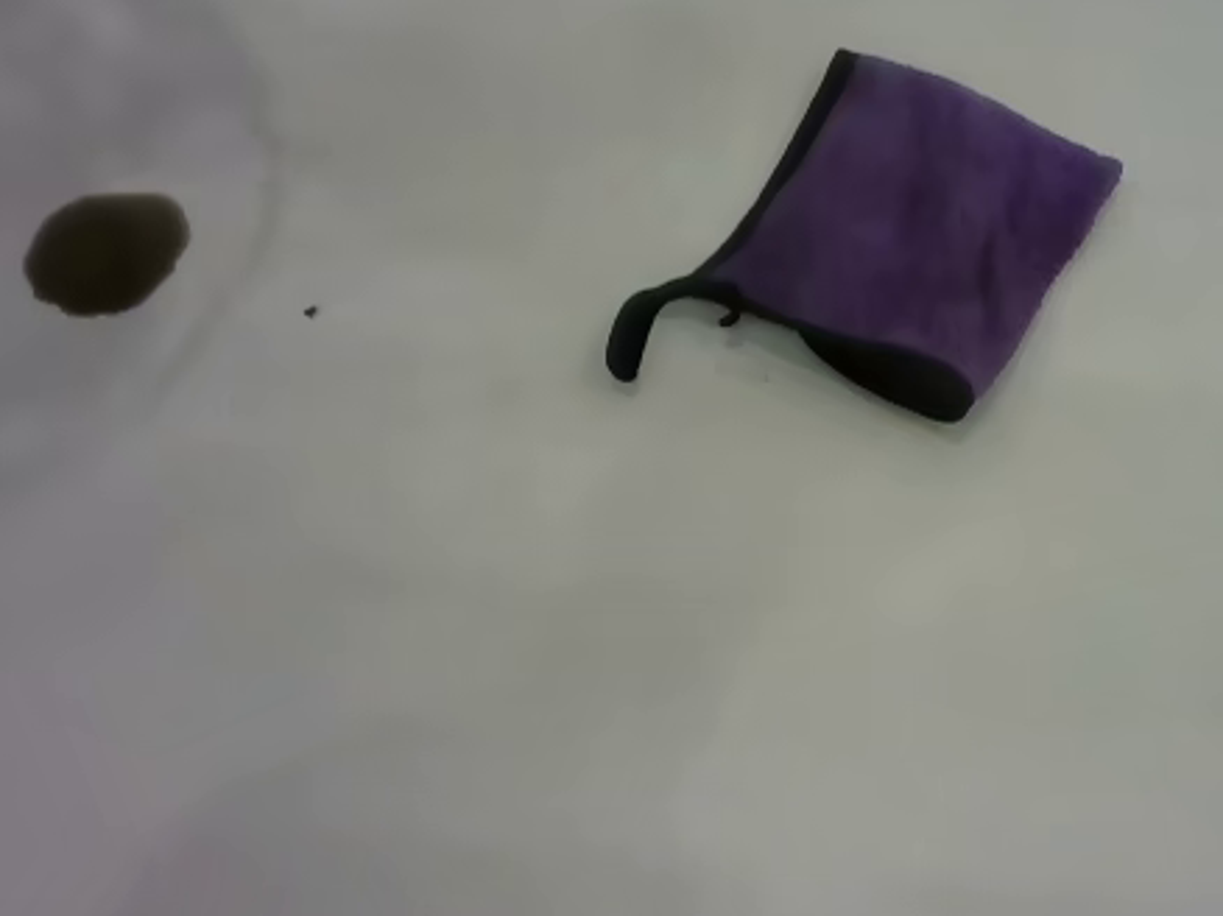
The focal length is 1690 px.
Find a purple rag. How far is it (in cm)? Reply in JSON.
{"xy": [928, 252], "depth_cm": 57.2}
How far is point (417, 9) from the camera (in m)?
0.624
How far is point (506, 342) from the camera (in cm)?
55.6
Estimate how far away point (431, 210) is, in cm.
58.0
